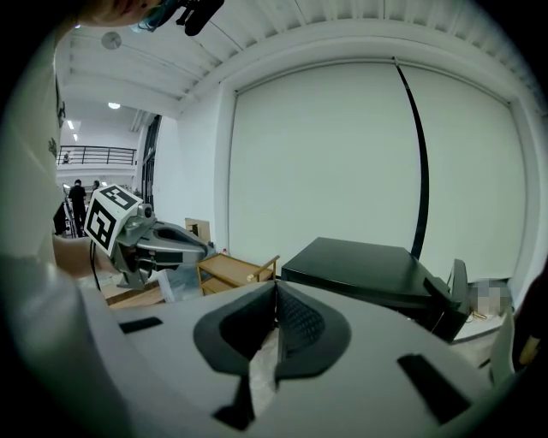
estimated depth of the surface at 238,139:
1.29 metres
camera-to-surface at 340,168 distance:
0.89 metres
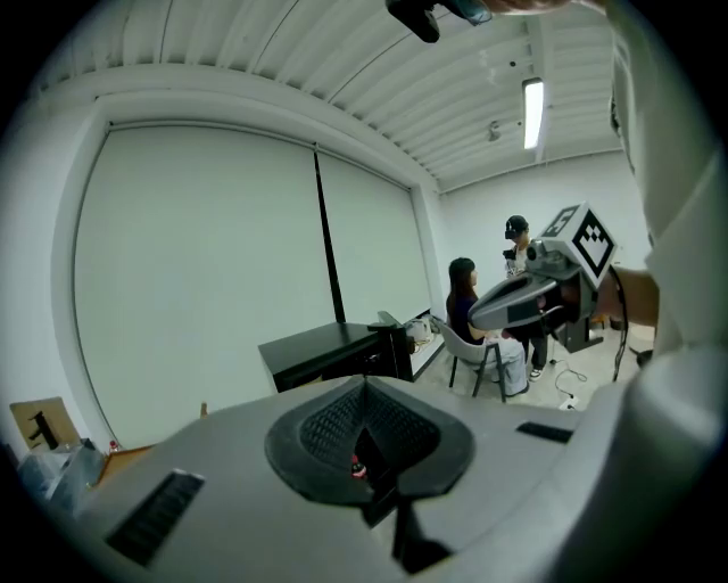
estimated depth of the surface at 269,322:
1.04 metres
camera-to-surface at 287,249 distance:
1.18 metres
